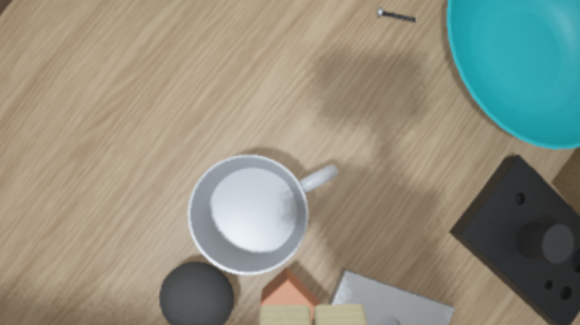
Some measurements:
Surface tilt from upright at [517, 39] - 90 degrees
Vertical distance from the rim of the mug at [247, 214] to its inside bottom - 6.7 cm
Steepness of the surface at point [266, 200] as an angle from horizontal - 0 degrees
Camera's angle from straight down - 4 degrees
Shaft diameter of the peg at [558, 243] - 2.9 cm
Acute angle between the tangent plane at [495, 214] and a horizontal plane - 0 degrees
